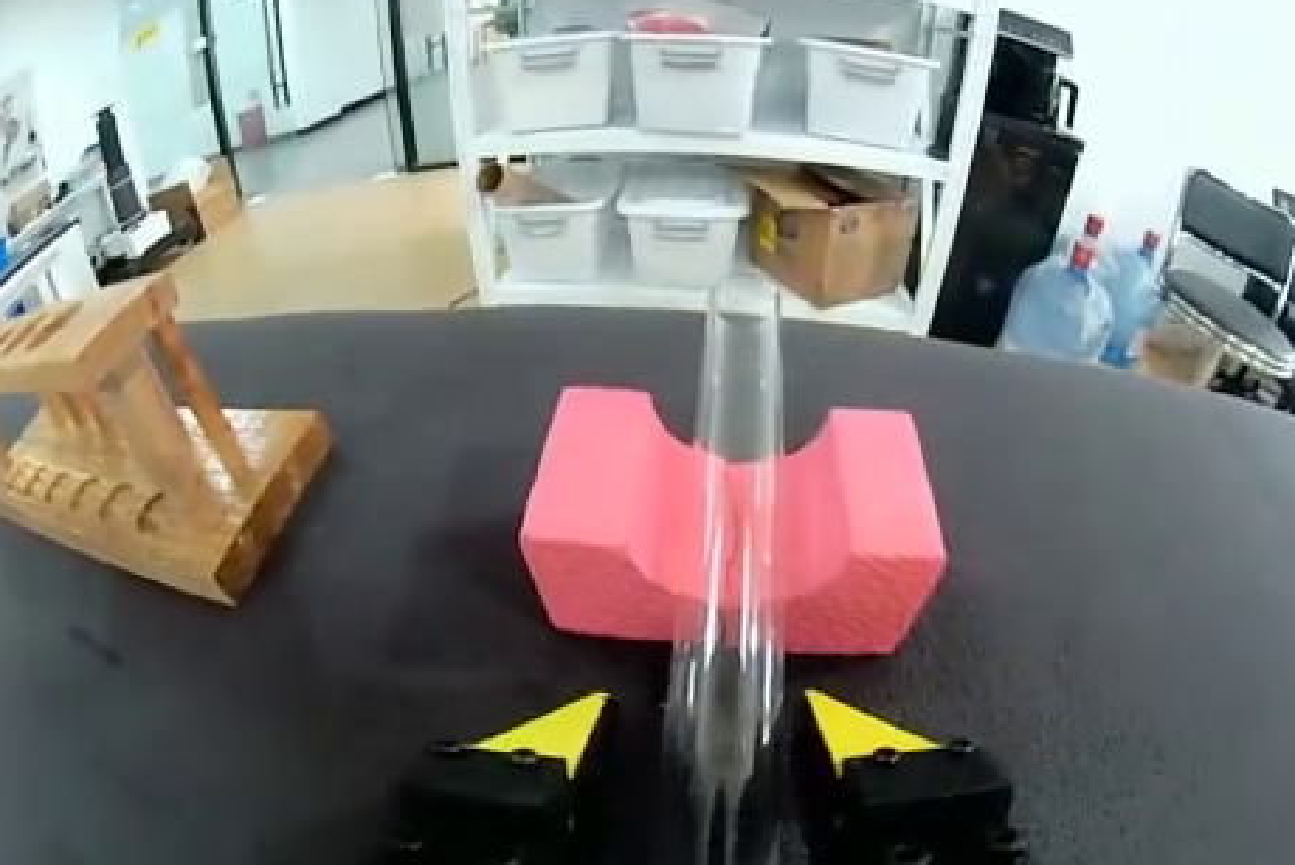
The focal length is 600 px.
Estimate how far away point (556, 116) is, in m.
1.099
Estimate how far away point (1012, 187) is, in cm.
127.6
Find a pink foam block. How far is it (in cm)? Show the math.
Position in the image: (612, 533)
Endpoints: (524, 507), (942, 539)
Size in the image = √((942 - 524)² + (539 - 507)²) = 419 px
Real size ≈ 7.9 cm
Distance = focal length · real size / size in the image = 600 · 7.9 / 419 = 11.3 cm
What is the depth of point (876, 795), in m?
0.070
